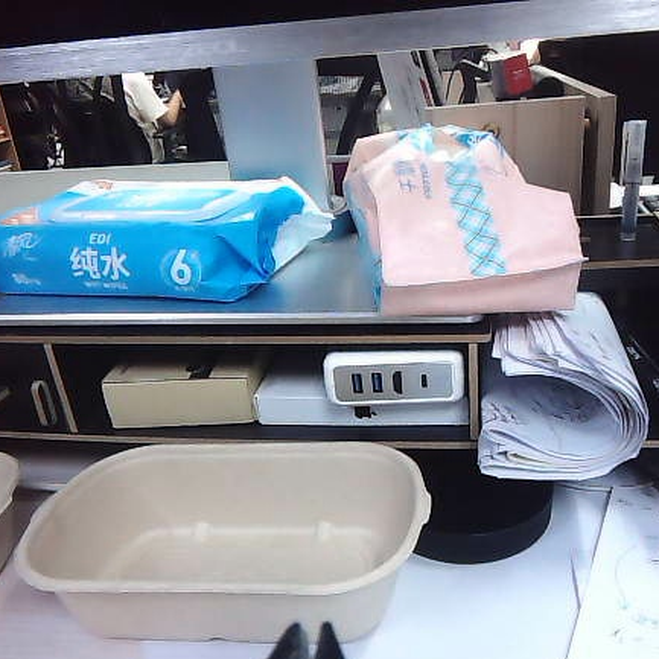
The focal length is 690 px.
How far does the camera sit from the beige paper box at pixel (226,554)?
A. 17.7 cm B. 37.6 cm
B. 37.6 cm
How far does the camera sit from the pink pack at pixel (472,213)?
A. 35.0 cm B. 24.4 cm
A. 35.0 cm
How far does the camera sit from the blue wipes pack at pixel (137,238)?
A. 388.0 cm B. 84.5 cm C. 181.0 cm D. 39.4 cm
D. 39.4 cm
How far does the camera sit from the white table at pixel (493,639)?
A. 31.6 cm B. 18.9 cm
A. 31.6 cm
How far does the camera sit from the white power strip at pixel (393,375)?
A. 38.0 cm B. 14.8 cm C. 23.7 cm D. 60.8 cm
A. 38.0 cm
